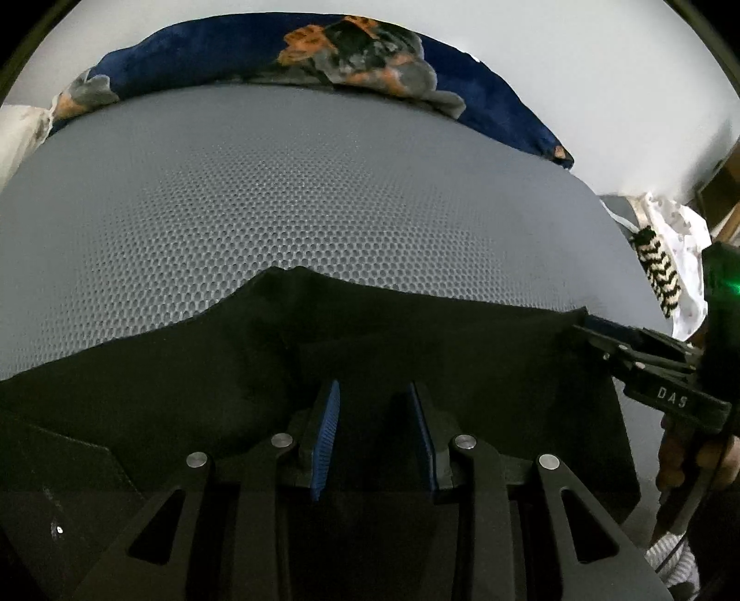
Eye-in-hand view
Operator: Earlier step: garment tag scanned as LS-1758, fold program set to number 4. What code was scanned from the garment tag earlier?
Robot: The garment tag was scanned as LS-1758.
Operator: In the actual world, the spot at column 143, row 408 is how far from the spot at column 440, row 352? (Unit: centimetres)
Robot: 15.3
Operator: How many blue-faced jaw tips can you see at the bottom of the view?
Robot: Two
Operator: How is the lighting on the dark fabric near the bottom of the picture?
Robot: Dim and shadowy
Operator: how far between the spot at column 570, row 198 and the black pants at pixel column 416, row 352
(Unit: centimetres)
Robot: 49.6
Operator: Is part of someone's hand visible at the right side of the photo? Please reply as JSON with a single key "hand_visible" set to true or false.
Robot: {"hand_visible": true}
